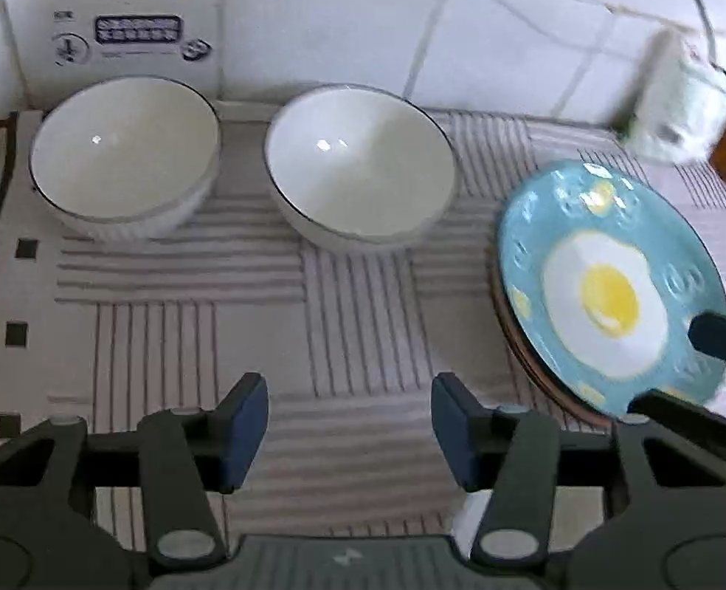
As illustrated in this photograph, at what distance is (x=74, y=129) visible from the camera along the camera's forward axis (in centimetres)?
29.0

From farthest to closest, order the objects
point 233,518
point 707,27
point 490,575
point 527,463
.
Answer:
1. point 707,27
2. point 233,518
3. point 527,463
4. point 490,575

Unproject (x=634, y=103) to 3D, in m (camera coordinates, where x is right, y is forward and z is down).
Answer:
(0.240, 0.423, -0.163)

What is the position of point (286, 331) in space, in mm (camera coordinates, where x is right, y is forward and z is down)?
(-42, 301, 20)

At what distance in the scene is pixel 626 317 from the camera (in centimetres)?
34.0

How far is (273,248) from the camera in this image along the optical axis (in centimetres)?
32.4

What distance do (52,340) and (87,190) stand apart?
0.091m

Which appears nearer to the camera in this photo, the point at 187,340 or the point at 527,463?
the point at 527,463

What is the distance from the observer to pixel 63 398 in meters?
0.252

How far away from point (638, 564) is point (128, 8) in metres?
0.345

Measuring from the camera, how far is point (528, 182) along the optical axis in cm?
33.4

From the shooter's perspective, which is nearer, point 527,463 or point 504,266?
point 527,463

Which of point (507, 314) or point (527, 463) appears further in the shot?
point (507, 314)

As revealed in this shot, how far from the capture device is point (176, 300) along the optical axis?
0.294m

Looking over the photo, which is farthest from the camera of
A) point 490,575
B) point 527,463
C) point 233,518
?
point 233,518

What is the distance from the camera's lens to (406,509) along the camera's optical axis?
268 mm

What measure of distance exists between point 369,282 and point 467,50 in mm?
177

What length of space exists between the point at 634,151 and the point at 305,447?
0.374 meters

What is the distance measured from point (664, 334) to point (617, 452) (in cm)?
30.8

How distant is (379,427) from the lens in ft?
0.945

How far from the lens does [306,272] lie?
32.0cm

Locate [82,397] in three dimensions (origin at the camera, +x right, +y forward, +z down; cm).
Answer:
(-14.3, 25.5, 5.4)

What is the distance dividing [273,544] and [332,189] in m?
0.298
